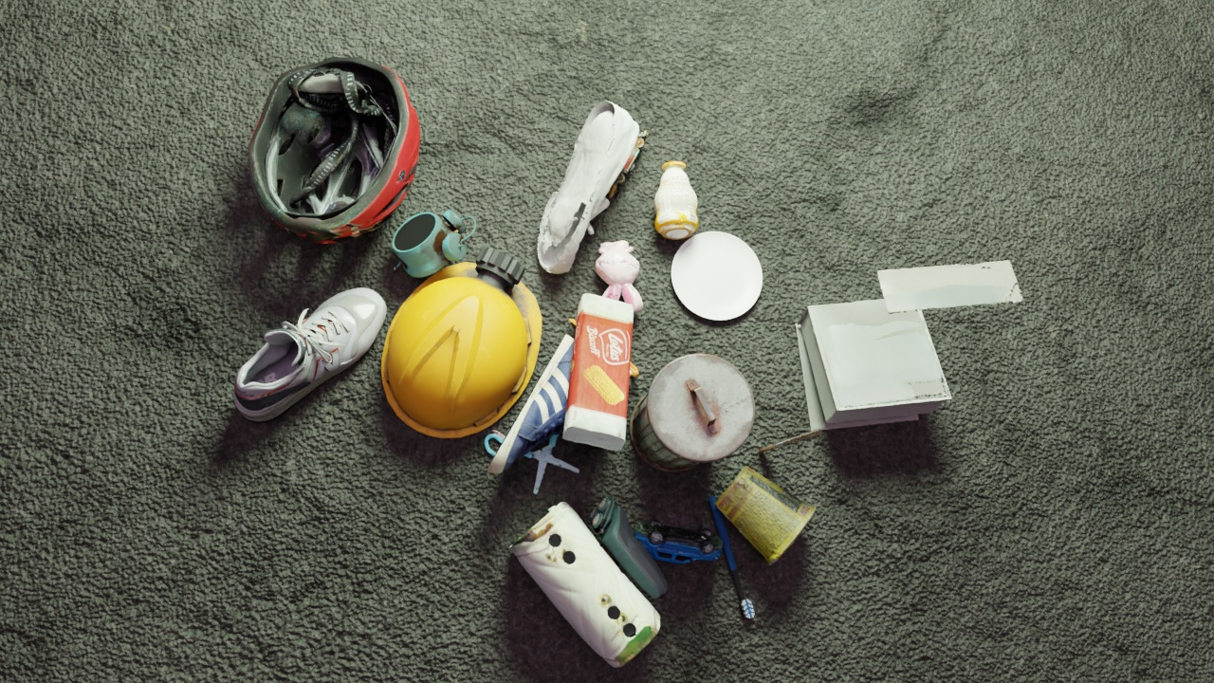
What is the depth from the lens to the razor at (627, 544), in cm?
111.8
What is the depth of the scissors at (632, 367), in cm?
120.5
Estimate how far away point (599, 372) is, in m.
1.109
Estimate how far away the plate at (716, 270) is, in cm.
126.8
